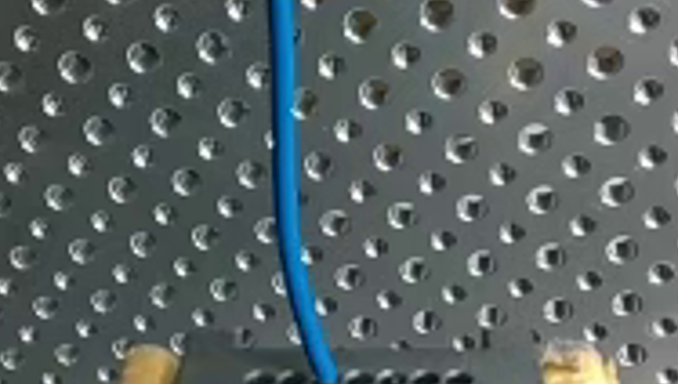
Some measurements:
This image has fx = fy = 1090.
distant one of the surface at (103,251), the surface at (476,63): surface at (103,251)
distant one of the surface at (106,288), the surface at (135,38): surface at (106,288)
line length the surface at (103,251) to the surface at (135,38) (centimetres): 7
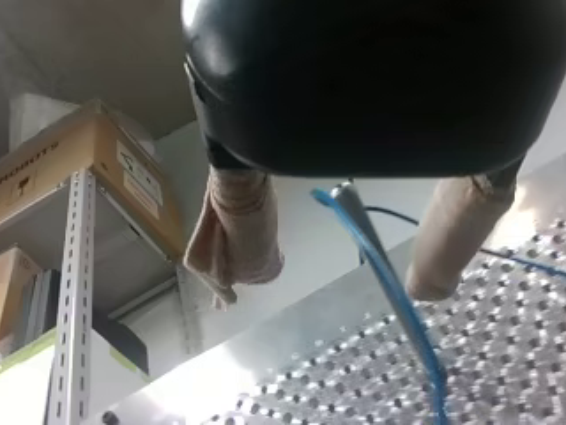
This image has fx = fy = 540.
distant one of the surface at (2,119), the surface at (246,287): surface at (2,119)
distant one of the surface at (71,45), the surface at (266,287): surface at (71,45)
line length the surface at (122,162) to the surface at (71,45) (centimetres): 72
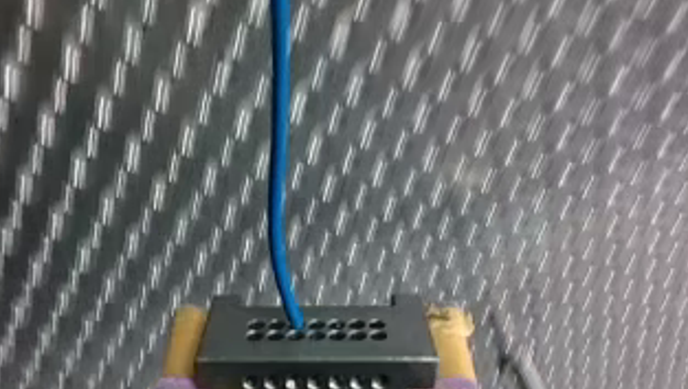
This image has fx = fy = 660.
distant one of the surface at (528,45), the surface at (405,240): surface at (405,240)
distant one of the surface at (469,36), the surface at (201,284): surface at (201,284)
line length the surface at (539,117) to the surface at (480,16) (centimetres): 5
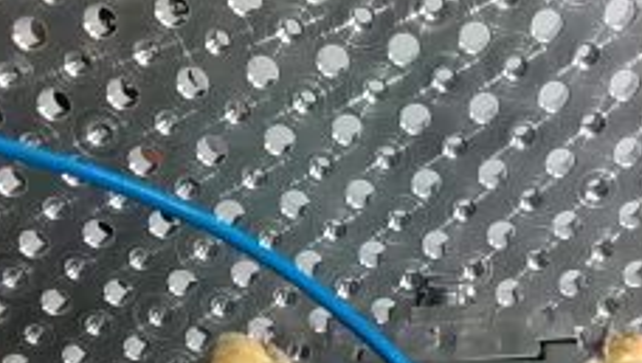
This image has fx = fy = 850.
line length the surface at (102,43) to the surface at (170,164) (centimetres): 4
